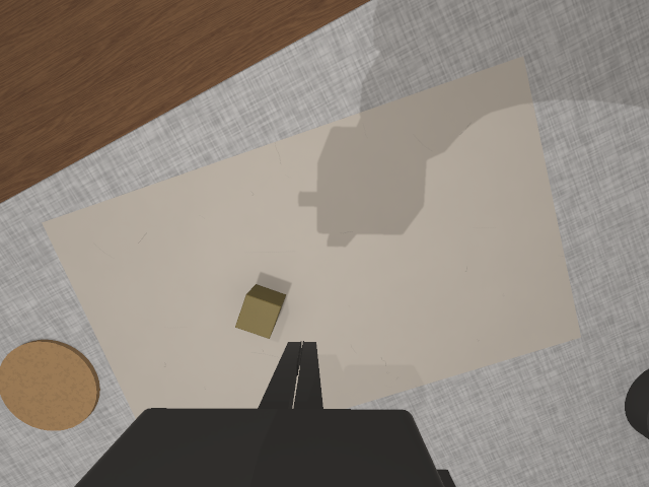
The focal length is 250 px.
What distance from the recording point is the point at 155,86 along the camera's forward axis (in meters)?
0.84

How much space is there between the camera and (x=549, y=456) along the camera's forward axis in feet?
0.89

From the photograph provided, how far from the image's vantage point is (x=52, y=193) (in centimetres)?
23.1

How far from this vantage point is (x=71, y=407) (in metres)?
0.26

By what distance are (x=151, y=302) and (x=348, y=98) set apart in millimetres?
270

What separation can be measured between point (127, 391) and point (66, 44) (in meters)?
1.20

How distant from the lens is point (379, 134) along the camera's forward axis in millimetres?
224

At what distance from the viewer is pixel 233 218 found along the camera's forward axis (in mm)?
234

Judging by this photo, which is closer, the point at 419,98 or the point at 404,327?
the point at 419,98

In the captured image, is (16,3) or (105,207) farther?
(16,3)

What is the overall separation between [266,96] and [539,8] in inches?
9.80

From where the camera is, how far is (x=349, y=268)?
0.24 meters

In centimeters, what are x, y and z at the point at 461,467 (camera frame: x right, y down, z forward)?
(15.1, 24.6, 27.1)

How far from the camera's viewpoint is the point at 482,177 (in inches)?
9.05

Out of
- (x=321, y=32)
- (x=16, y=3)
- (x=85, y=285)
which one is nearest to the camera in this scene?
(x=321, y=32)

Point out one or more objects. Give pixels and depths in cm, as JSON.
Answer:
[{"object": "cube", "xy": [261, 310], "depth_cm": 21.2}, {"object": "coaster", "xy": [49, 385], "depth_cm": 25.1}]

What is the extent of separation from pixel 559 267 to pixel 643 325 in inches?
4.43

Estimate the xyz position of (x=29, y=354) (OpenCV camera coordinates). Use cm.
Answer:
(-29.5, 11.1, 24.7)
